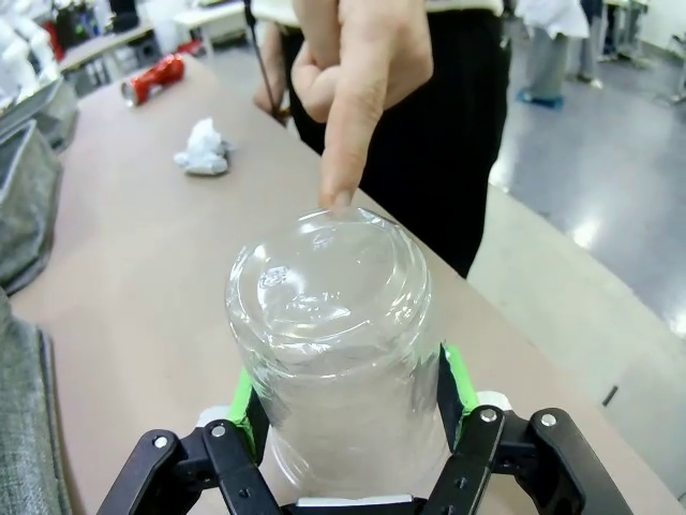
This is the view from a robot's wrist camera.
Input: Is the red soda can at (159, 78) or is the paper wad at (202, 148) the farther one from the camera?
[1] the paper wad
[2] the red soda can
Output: 2
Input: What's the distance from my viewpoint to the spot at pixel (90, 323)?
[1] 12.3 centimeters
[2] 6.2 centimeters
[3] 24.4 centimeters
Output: 3
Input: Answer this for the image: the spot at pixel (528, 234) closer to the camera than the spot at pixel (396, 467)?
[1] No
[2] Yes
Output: 1
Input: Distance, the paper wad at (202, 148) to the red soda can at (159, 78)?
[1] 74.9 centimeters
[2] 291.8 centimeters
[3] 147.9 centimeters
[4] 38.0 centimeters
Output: 4
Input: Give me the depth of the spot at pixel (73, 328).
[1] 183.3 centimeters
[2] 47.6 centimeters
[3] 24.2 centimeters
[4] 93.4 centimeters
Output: 3
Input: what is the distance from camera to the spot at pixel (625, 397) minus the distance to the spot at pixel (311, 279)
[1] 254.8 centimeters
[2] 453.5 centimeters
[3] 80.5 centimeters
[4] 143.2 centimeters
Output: 3
